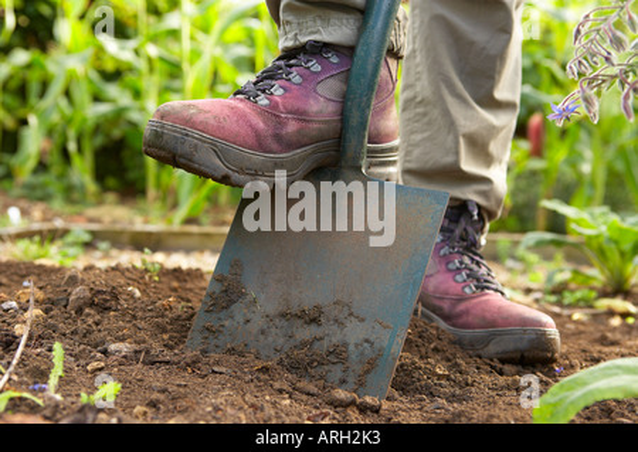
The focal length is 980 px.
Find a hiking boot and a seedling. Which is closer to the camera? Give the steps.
Hiking boot: at (274, 121), depth ≈ 109.9 cm
Seedling: at (102, 394), depth ≈ 92.0 cm
Compare the depths: 92.0 < 109.9
Answer: seedling
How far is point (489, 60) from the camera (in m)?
1.241
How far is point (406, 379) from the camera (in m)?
1.087
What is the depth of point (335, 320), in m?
1.069
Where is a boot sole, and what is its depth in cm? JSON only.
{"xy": [236, 157], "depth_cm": 106.5}
